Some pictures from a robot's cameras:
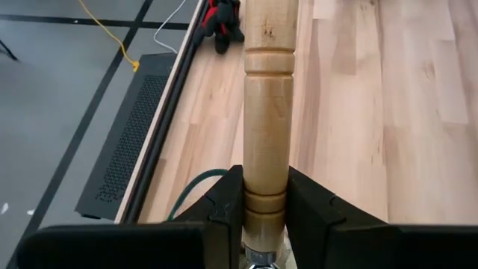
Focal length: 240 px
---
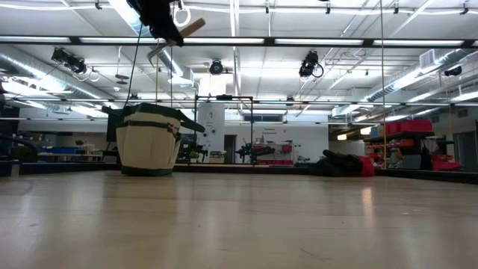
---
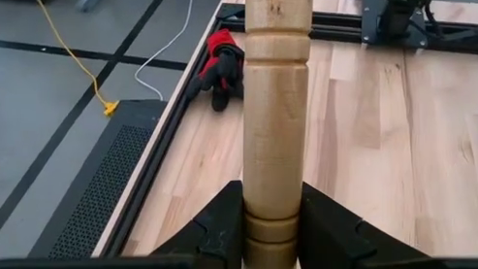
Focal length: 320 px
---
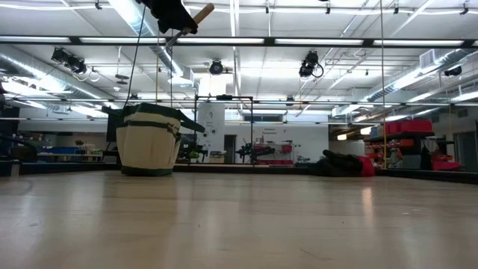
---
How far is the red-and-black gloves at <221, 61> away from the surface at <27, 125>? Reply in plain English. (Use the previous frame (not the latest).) The distance of the red-and-black gloves at <221, 61> from the surface at <27, 125> is about 165.2 cm.
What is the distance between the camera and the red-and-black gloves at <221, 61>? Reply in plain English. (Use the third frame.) Seen from the camera, the red-and-black gloves at <221, 61> lie at a depth of 56.5 cm.
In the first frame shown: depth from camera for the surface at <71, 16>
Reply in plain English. Measured from the camera, the surface at <71, 16> is 203.4 cm away.
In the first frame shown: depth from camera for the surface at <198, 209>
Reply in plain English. The picture puts the surface at <198, 209> at a depth of 6.6 cm.
